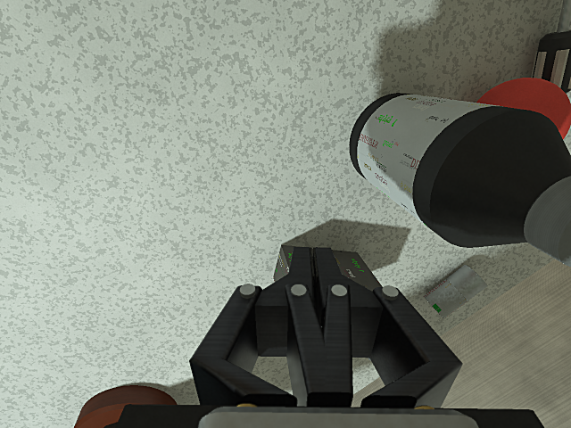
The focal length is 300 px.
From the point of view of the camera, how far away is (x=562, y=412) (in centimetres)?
45.5

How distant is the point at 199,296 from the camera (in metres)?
0.251

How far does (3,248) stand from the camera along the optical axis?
8.03 inches

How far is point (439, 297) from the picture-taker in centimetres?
28.2

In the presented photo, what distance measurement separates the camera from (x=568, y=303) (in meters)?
0.539

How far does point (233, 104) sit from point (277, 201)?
0.074 m

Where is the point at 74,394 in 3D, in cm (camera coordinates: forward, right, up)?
(27.2, -19.1, -16.3)

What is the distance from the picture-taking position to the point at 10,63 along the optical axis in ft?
0.532

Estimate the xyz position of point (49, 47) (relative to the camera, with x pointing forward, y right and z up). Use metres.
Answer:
(0.162, -0.127, 0.090)

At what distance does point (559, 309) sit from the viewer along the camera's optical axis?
54.1 cm

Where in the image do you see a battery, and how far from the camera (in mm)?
(455, 291), 277 mm

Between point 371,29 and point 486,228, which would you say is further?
point 371,29

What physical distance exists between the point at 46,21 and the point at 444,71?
241 millimetres

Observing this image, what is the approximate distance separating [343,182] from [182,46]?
0.139m

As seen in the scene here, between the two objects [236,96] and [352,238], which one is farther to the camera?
[352,238]

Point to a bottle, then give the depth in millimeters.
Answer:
[469,169], 121 millimeters

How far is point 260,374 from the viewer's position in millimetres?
307

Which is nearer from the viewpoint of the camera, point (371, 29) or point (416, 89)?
point (371, 29)

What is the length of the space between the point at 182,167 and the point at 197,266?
81mm
